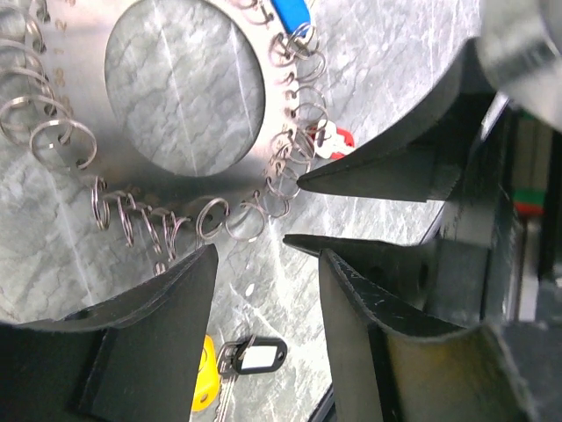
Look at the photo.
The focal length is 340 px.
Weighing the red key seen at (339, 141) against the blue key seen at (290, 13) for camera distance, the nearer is the blue key.
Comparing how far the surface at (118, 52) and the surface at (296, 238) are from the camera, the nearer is the surface at (118, 52).
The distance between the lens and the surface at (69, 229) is 14.3 cm.
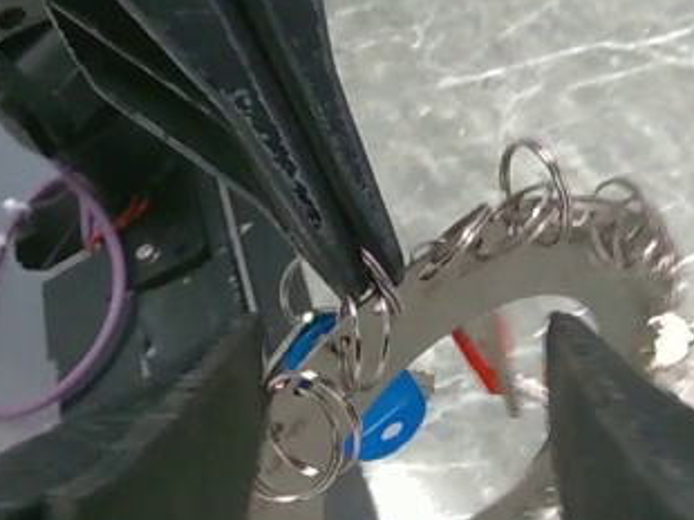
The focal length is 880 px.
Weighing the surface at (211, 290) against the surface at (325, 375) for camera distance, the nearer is the surface at (325, 375).
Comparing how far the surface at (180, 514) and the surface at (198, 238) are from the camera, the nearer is the surface at (180, 514).
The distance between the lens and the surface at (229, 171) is 17.8 cm.
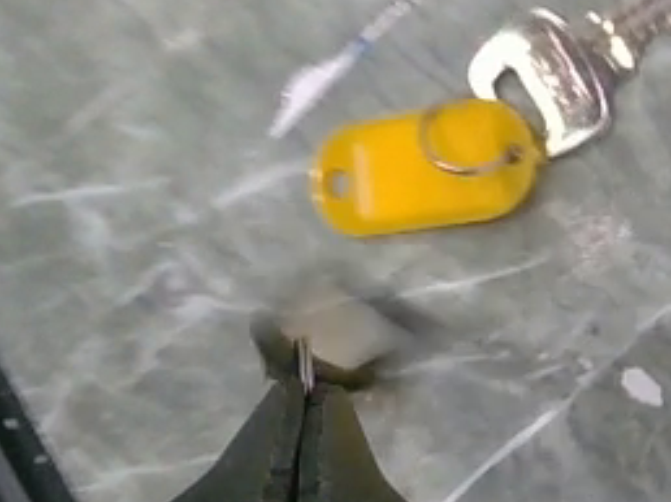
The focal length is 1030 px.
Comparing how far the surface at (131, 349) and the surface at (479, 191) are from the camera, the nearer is the surface at (479, 191).
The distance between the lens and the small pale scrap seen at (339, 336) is 21.0 cm.
